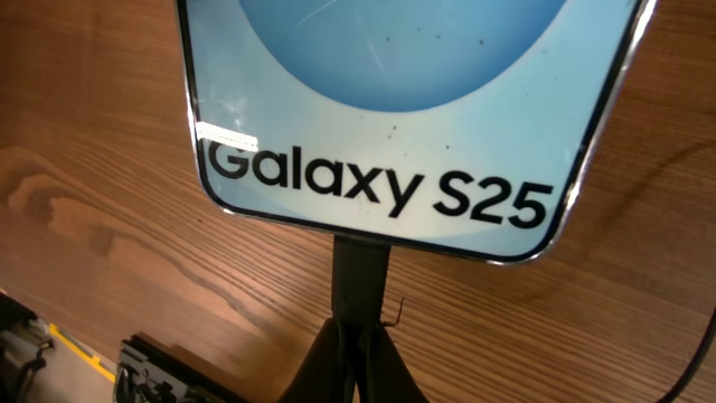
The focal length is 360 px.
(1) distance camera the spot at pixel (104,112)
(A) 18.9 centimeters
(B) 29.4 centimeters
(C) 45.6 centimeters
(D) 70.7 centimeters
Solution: C
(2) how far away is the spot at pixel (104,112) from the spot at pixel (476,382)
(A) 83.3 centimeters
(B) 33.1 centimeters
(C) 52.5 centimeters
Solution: C
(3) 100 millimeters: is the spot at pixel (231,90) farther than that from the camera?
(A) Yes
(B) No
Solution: B
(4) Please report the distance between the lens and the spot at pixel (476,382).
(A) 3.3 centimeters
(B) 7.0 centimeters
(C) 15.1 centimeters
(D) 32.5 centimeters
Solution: D
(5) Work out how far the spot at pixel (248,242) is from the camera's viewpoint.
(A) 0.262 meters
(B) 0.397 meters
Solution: B
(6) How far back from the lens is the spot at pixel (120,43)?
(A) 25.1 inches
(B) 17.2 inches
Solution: B
